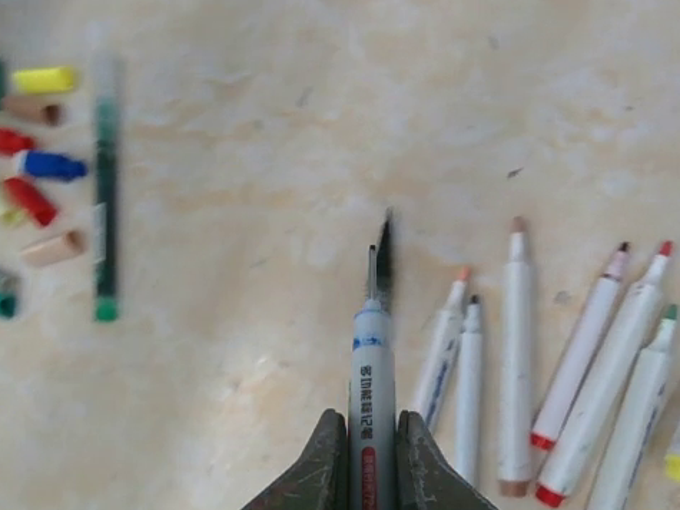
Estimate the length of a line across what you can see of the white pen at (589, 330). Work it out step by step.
Physical span ~ 8.8 cm
Edges: (537, 447), (628, 243)
Apparent span = sqrt((628 - 537)**2 + (447 - 243)**2) = 223 px
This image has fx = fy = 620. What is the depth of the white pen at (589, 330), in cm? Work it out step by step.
Depth = focal length * physical span / apparent span = 620 * 8.8 / 223 = 24.5 cm
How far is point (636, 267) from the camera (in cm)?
24.6
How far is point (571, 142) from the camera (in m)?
0.259
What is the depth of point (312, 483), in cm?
9.8
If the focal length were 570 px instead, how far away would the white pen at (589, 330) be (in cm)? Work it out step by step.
Depth = focal length * physical span / apparent span = 570 * 8.8 / 223 = 22.5 cm
